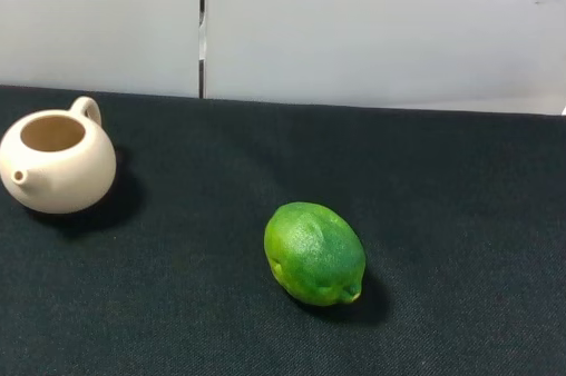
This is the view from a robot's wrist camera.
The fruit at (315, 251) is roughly 6.9 cm across.
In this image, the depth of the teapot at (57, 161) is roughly 48.3 cm.
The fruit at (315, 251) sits 44.7 cm from the camera.
